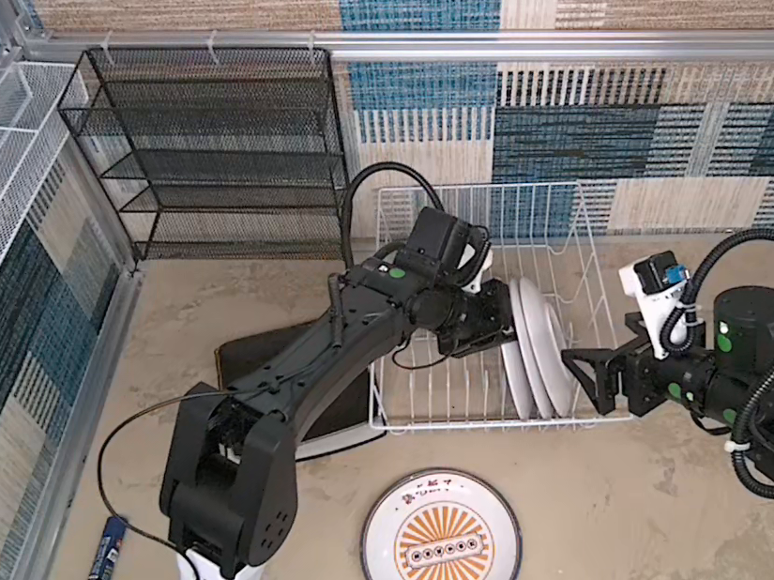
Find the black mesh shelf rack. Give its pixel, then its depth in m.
(178, 140), 1.097 m
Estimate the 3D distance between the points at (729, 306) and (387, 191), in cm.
71.7
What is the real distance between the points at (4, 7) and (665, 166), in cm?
96.4
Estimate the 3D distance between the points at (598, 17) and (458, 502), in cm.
67.1
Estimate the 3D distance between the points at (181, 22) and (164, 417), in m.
0.543
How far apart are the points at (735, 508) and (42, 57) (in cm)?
108.5
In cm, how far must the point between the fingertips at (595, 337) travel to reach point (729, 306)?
19.7
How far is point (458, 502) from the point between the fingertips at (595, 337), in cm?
30.4
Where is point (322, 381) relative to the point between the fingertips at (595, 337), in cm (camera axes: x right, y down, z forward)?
-26.2, 3.1, -16.5
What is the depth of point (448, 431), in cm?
97.3
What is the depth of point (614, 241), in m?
1.251
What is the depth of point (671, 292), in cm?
63.7
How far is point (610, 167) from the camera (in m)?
1.160
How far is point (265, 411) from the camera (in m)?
0.543
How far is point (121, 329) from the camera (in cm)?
115.7
